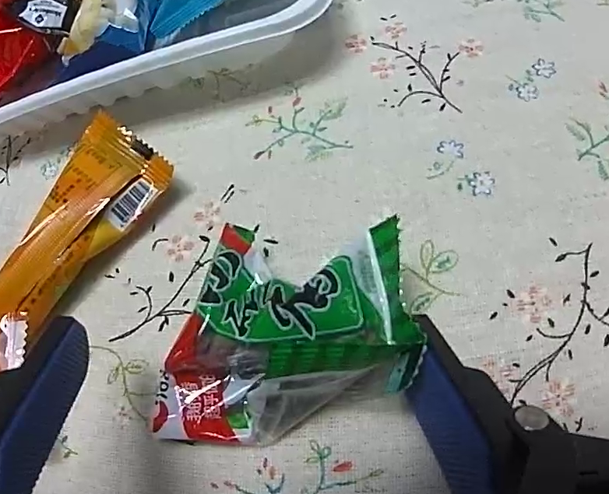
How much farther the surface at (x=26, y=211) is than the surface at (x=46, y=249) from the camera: 36 mm.
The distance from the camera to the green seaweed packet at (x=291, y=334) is 102 mm.
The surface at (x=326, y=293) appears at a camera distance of 106 mm.
